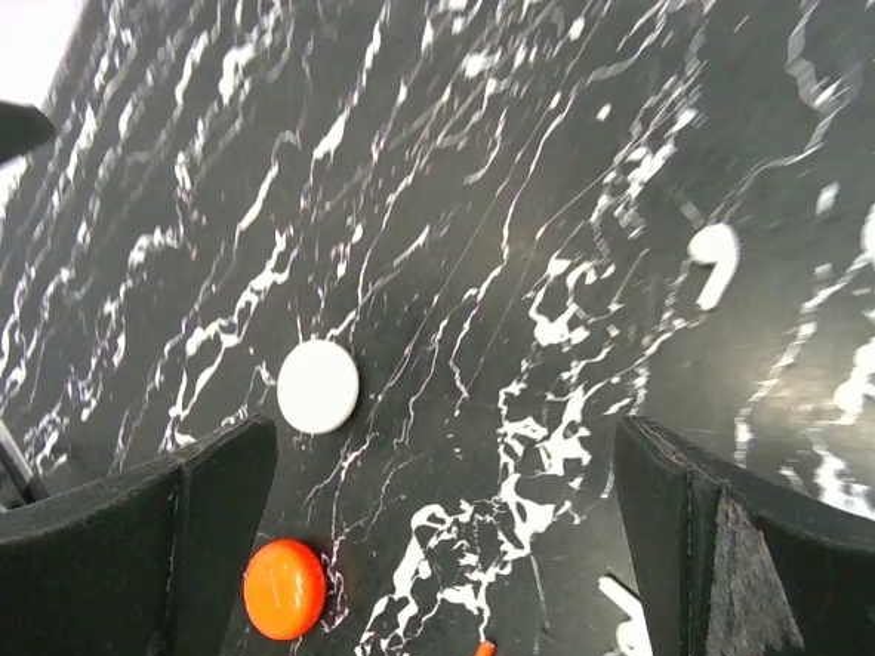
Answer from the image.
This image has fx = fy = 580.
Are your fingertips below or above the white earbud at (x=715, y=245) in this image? below
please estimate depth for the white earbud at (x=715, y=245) 231 mm
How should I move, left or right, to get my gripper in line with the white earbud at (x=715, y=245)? right
